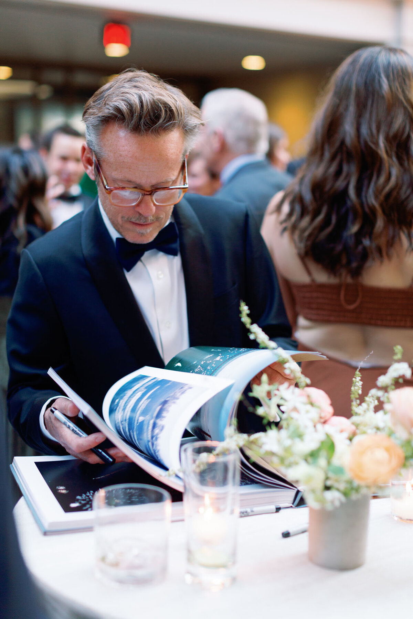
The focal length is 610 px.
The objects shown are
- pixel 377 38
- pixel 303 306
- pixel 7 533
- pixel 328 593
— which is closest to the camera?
pixel 7 533

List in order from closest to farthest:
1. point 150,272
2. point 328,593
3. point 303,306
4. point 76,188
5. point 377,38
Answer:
point 328,593 < point 150,272 < point 303,306 < point 76,188 < point 377,38

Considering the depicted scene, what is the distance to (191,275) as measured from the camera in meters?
1.67

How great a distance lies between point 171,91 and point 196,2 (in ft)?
12.4

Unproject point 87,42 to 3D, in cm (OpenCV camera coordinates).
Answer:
(-139, -313, 719)

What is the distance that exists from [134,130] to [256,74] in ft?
26.9

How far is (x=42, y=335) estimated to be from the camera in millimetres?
1580

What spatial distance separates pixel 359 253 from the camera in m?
1.81

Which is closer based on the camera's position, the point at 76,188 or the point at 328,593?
the point at 328,593

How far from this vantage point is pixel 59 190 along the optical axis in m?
4.57

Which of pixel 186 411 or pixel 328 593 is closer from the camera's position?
pixel 328 593

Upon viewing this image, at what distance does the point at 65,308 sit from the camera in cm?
158

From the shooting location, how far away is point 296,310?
2295 mm

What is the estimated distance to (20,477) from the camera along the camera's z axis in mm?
1203

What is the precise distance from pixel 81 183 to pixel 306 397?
2619 millimetres

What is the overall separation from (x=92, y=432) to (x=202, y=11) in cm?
429

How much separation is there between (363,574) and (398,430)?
23 centimetres

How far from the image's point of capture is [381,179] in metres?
1.78

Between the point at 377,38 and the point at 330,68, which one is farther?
the point at 330,68

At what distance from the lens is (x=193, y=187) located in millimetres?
4609

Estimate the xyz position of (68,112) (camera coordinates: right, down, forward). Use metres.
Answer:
(-1.96, -2.80, 8.74)

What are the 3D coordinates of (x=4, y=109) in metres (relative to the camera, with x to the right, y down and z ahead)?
(-2.80, -2.77, 8.54)

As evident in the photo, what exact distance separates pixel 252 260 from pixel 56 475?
2.83ft
